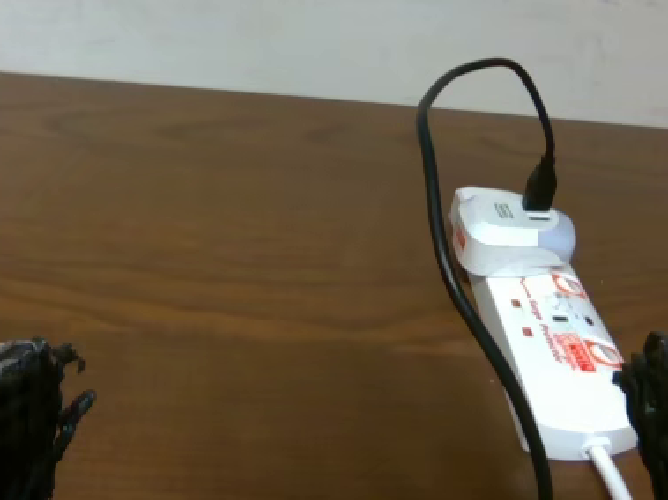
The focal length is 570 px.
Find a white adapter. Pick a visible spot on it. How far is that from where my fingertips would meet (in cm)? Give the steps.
Where the fingertips would meet: pixel (333, 393), depth ≈ 9.5 cm
White adapter: pixel (513, 242), depth ≈ 34.0 cm
Forward = object depth - fingertip depth = 34.0 - 9.5 = 24.5 cm
Right of the fingertips ≈ 10.7 cm
Down from the fingertips ≈ 0.0 cm
Distance = √(forward² + right² + down²) = √(24.5² + 10.7² + 0.0²) = 26.7 cm
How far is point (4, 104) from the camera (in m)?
0.551
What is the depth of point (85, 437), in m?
0.263
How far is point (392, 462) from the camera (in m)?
0.264
